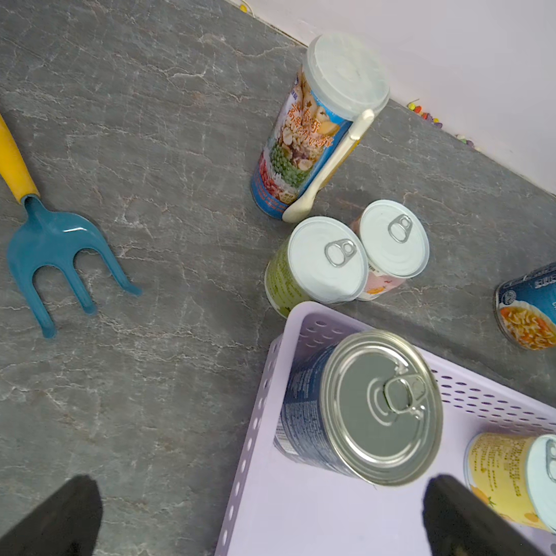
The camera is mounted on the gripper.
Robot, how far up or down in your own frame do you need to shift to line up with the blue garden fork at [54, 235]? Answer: 7 millimetres up
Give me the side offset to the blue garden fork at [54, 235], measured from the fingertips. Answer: 163 millimetres left
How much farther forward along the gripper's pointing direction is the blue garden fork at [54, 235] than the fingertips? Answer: 206 millimetres
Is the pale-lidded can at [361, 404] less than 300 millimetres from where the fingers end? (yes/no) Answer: yes
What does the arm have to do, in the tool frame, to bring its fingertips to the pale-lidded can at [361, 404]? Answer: 62 millimetres right, 54 millimetres down and 91 millimetres forward
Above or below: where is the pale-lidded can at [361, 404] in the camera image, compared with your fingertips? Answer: above
